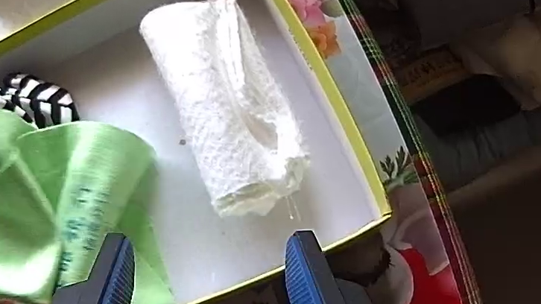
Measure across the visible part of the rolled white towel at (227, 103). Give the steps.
Physical span ≈ 4.4 cm
Endpoints: (181, 123), (277, 83)
Span in the image = sqrt((277 - 181)^2 + (123 - 83)^2) = 104 px
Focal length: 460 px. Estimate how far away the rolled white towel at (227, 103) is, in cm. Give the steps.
Distance from the camera = focal length * physical span / span in the image = 460 * 4.4 / 104 = 19.5 cm
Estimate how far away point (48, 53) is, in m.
0.237
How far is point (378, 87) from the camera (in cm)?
19.2
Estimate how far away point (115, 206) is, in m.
0.179
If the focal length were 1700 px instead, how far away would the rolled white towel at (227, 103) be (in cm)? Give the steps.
Distance from the camera = focal length * physical span / span in the image = 1700 * 4.4 / 104 = 71.9 cm
